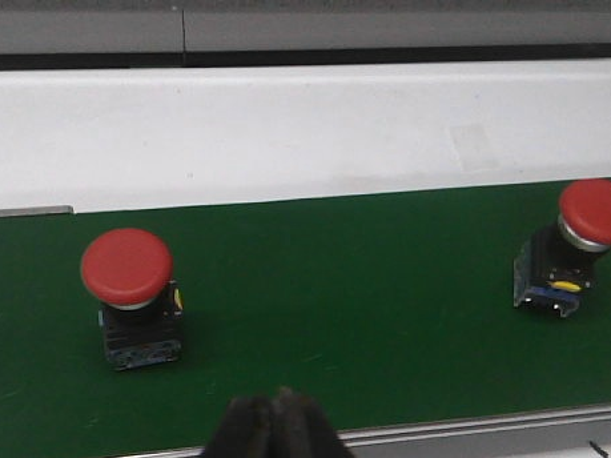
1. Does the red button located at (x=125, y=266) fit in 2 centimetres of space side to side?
no
